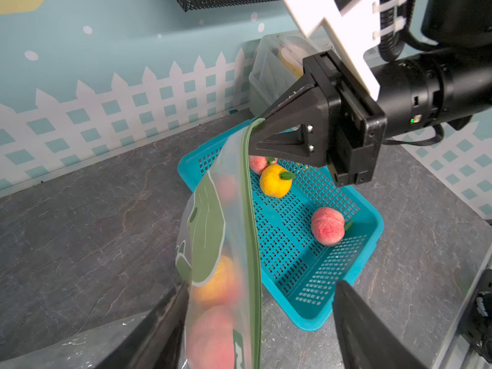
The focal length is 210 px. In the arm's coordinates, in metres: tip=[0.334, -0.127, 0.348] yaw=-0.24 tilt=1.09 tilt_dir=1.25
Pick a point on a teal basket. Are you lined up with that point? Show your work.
Teal basket: at (304, 266)
Spot straight below the gripper: (230, 322)
Offset right in the image: about 0.149 m
Offset up in the image: about 0.093 m
Image right, in the arm's axes = (cos(yaw), sin(yaw)) = (cos(-0.24), sin(-0.24)) = (0.971, -0.238)
Image up, in the arm's axes = (-sin(yaw), cos(yaw)) = (0.238, 0.971)
Move = offset right * image right + offset up * image up = 0.149 * (0.971, -0.238) + 0.093 * (0.238, 0.971) = (0.167, 0.055) m
Target = tip + move = (0.334, -0.127) + (0.167, 0.055) = (0.501, -0.072) m
Length of the move = sqrt(0.167^2 + 0.055^2) = 0.176 m
Lined up (within 0.02 m)? 0.176 >= 0.02, so no
